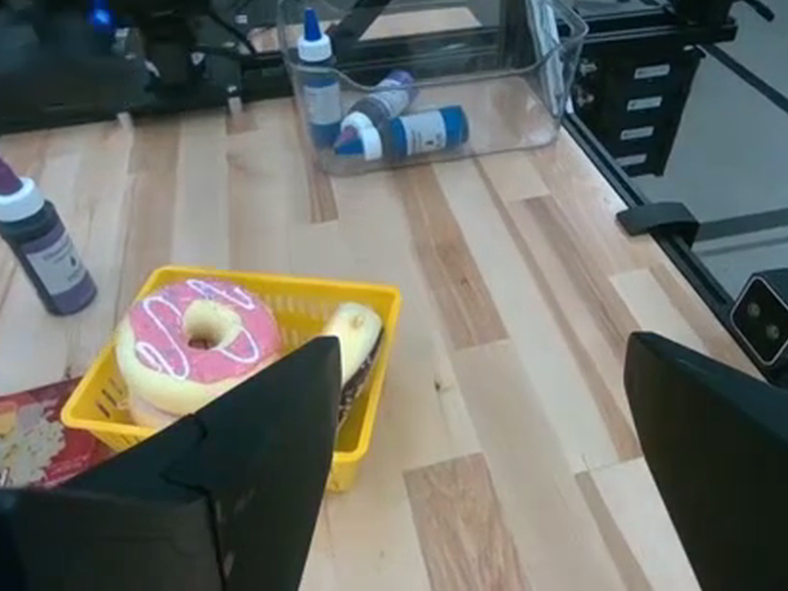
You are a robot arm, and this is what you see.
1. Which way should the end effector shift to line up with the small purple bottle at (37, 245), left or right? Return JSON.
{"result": "left"}
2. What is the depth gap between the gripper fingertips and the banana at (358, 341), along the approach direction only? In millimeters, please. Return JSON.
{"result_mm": 178}
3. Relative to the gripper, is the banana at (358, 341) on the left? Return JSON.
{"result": true}
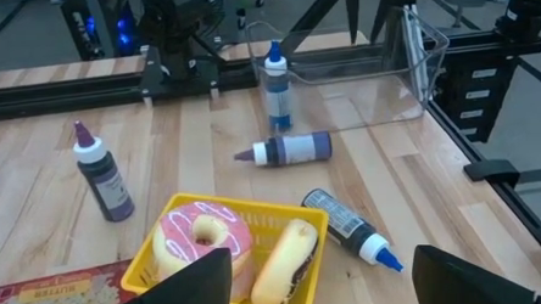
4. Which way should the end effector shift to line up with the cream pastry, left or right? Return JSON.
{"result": "left"}
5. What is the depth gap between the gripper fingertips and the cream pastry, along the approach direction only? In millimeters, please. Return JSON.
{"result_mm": 168}
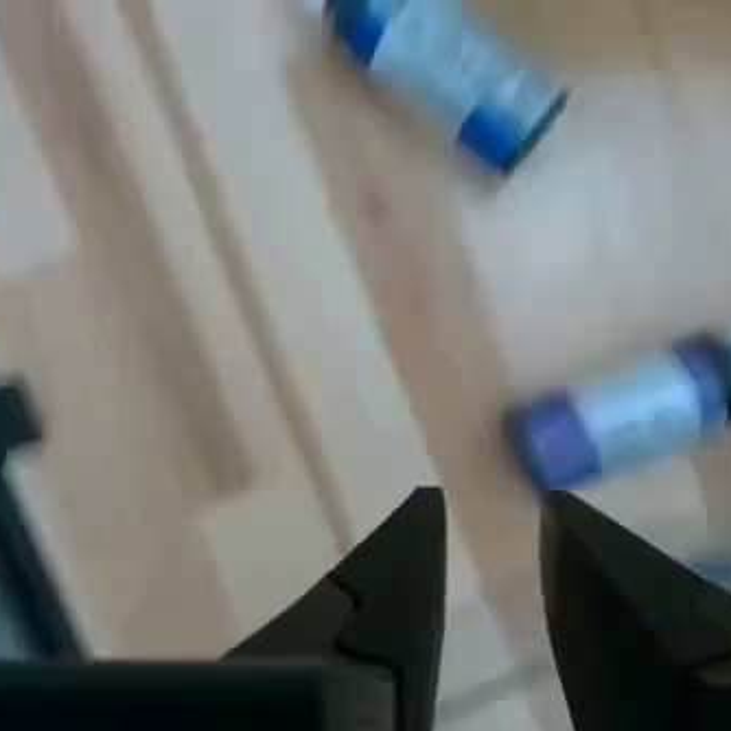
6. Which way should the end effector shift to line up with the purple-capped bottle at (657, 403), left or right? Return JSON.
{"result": "right"}
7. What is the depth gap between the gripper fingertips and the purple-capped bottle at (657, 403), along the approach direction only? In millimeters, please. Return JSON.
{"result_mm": 119}
